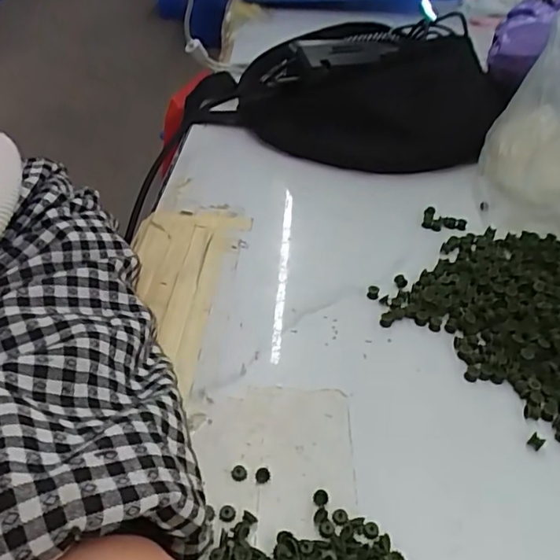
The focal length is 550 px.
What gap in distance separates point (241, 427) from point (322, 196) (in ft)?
0.783

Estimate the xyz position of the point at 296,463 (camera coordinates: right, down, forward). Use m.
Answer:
(0.008, 0.090, 0.271)

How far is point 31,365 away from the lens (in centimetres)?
19.8

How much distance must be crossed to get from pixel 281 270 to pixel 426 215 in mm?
130

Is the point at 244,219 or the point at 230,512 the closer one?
the point at 230,512

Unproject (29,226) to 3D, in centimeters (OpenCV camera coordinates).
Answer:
(-12.5, -2.7, 27.5)

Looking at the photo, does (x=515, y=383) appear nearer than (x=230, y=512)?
No

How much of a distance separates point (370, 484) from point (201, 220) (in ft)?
0.750

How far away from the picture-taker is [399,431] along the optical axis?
285mm

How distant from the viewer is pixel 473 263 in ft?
1.262

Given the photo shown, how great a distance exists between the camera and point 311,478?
0.267 metres

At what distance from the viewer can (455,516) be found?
255 mm

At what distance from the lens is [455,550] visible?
244mm

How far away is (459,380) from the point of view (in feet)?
1.038

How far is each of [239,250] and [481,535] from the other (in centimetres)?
23.1

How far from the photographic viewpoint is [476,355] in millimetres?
323

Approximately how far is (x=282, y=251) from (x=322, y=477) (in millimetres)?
173

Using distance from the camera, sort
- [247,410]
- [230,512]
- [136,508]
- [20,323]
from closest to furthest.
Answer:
[136,508] < [20,323] < [230,512] < [247,410]

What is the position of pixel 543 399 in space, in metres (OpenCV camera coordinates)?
(0.144, 0.065, 0.301)

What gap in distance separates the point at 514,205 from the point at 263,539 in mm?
304

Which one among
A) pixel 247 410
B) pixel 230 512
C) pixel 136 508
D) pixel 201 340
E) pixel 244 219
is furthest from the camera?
pixel 244 219

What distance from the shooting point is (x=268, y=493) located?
0.848ft
